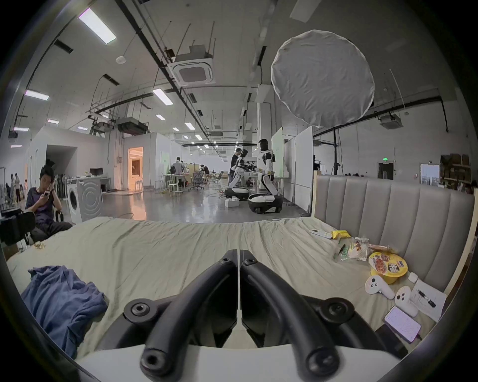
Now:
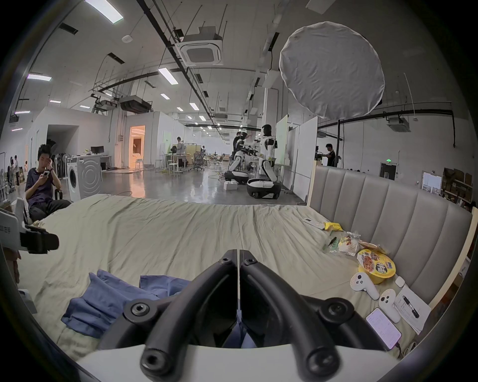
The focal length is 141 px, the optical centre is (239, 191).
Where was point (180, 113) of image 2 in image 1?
[176, 133]
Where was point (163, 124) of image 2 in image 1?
[161, 145]
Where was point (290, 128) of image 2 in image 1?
[285, 140]
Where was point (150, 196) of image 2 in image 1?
[152, 218]
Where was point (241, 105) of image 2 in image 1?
[235, 122]
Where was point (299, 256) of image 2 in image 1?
[311, 268]
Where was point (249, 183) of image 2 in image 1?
[250, 199]
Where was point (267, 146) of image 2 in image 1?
[265, 160]
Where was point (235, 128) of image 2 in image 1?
[231, 145]
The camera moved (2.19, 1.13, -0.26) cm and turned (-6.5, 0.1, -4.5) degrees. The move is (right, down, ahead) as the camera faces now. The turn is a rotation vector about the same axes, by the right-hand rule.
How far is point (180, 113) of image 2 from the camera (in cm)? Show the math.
In image 1: (176, 133)
Lens distortion: too large to triangulate
Estimated depth ≈ 681.9 cm
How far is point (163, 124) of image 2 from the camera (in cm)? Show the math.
In image 1: (161, 145)
Lens distortion: too large to triangulate
Estimated depth ≈ 608.3 cm
